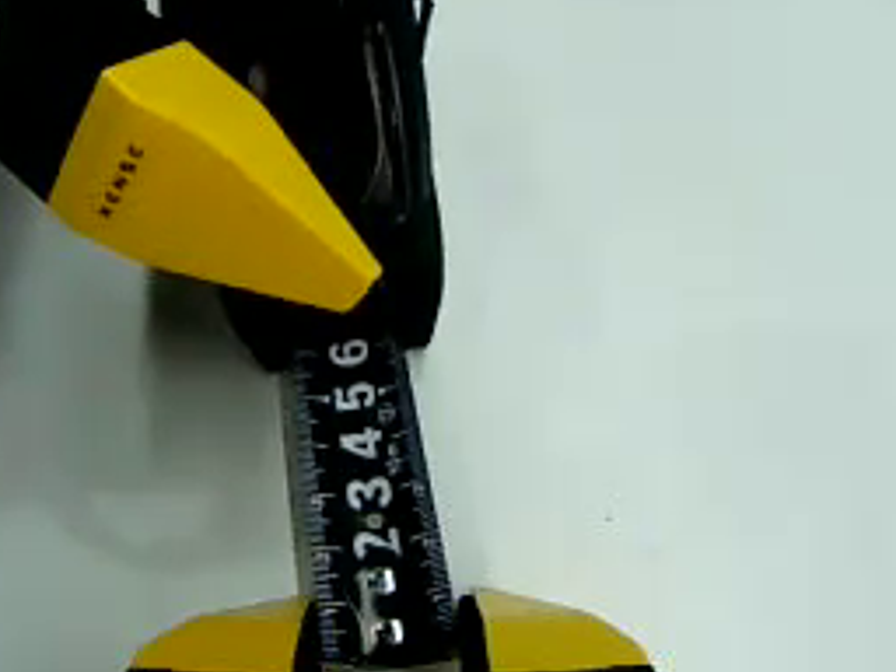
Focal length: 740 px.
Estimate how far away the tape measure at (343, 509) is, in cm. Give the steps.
Actual span ≈ 2.4 cm
Endpoints: (294, 520), (428, 493)
Apparent span = √((428 − 294)² + (520 − 493)²) = 137 px
Distance from the camera = focal length × actual span / apparent span = 740 × 2.4 / 137 = 13.0 cm
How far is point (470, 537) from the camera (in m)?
0.132
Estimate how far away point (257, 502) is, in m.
0.141
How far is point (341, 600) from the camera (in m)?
0.112
